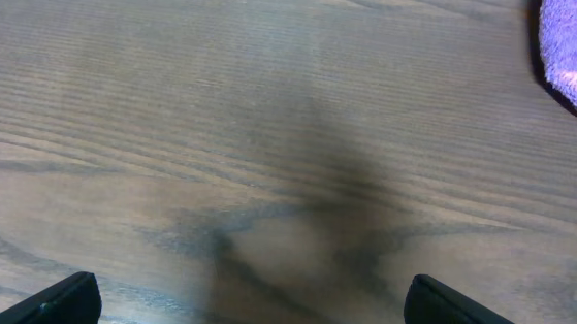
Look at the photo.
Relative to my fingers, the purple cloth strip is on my right.
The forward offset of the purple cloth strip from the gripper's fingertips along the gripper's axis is 19.7 centimeters.
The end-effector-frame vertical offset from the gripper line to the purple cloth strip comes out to 4.7 centimeters up.
